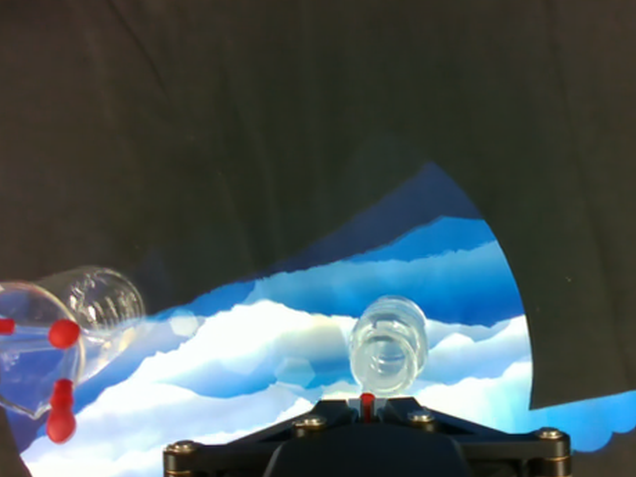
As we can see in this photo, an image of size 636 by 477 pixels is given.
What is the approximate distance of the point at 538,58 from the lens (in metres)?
0.368

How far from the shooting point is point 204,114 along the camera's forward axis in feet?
1.347

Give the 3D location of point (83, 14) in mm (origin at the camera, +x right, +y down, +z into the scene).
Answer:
(-148, -142, 416)

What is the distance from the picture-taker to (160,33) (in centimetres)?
40.9

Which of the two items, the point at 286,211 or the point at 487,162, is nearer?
the point at 487,162

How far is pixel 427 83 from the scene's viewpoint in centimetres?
38.2

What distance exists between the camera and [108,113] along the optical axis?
42.3 centimetres

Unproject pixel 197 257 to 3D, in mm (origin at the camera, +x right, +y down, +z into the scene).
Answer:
(-80, 13, 425)

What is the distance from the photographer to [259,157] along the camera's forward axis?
0.408m

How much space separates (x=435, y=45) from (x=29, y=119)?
27.0cm

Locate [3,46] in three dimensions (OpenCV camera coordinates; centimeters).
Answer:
(-20.4, -12.5, 43.0)

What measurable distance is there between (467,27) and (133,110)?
0.218 metres

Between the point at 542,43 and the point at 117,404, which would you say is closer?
the point at 542,43

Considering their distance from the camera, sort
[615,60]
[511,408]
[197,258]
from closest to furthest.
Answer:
[615,60], [511,408], [197,258]

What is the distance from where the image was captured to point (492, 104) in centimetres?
37.6

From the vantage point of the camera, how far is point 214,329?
429 millimetres

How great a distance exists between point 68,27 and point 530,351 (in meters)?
0.361

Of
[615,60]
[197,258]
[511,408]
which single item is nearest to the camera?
[615,60]

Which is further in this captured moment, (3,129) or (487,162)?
(3,129)

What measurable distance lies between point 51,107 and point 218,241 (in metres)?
0.139

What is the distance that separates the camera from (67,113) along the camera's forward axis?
0.428m

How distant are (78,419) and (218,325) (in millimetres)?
126

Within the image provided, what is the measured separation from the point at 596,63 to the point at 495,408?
0.223 metres
